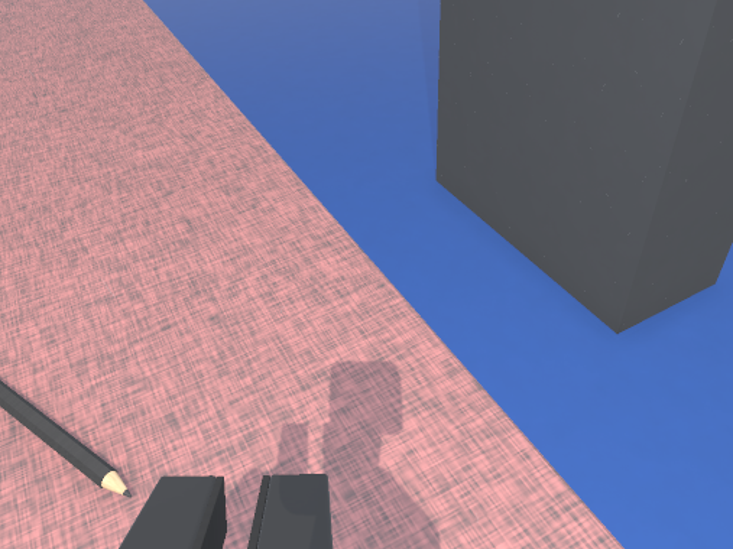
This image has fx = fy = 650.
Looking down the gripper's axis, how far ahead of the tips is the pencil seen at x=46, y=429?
18.0 cm
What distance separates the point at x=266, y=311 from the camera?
36.2 cm
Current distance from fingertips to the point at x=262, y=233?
30.9 cm
